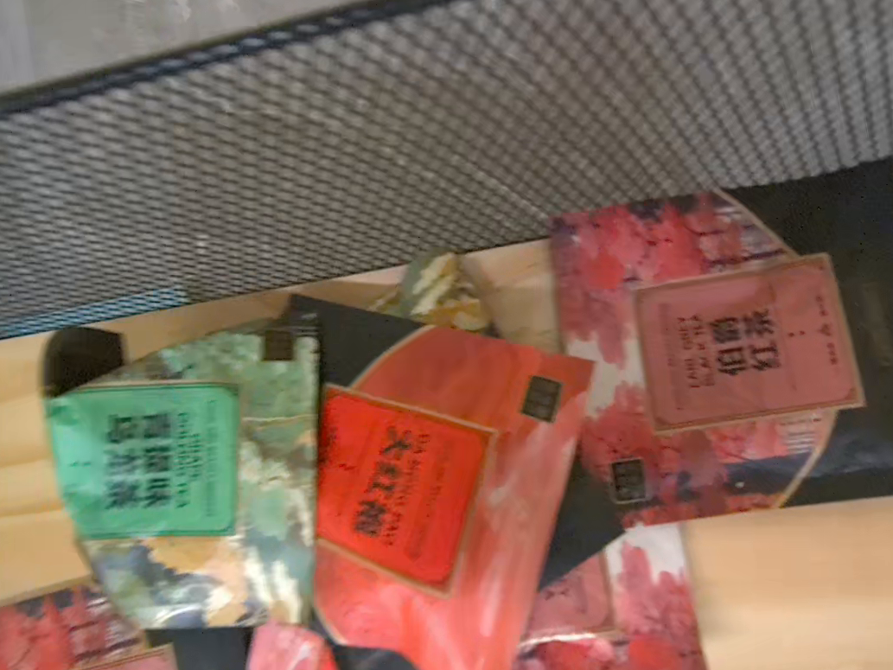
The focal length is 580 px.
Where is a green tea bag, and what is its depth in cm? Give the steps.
Location: (188, 437)
Edges: (58, 478), (315, 470)
Span in the image = √((315 − 58)² + (478 − 470)²) = 257 px
True span ≈ 6.4 cm
Depth = focal length × true span ÷ span in the image = 580 × 6.4 ÷ 257 = 14.4 cm
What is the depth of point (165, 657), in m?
0.17
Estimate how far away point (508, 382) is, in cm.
15.0
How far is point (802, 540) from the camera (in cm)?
14.9
